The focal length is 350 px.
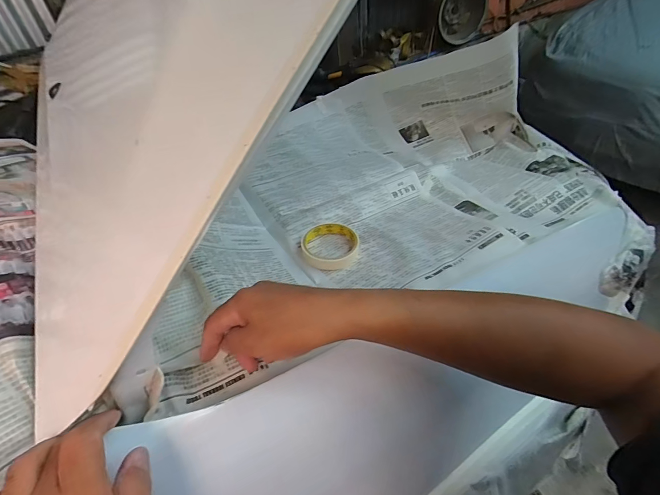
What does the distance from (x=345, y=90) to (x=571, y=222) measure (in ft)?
1.76

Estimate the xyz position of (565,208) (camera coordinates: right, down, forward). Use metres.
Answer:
(0.447, -0.075, 0.666)

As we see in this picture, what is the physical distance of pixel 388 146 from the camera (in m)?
0.80

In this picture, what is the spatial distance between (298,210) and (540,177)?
49.6 cm

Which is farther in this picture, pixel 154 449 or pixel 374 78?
pixel 374 78

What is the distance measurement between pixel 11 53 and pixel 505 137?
2151 mm

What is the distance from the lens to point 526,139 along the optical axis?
853mm

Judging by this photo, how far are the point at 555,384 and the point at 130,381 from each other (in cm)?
33.9

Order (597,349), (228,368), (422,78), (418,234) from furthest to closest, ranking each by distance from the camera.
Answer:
(422,78)
(418,234)
(228,368)
(597,349)

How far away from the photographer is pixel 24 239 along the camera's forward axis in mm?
363

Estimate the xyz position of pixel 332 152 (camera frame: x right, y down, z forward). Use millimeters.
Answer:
(6, -203, 746)

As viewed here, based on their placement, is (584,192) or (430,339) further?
(584,192)

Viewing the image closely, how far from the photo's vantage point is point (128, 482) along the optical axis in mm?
223

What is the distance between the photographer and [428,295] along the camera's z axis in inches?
11.53

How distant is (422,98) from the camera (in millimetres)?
806

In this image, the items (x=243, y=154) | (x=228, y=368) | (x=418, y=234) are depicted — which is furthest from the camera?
(x=418, y=234)

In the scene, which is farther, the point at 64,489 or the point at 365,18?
the point at 365,18

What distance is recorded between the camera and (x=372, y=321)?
275 millimetres

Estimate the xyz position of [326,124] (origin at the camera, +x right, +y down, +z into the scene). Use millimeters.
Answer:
(-10, -282, 798)

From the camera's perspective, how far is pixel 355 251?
1.734 feet

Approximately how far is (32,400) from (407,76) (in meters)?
0.82

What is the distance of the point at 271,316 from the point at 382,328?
0.294 feet

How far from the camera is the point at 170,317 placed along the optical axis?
0.36 meters
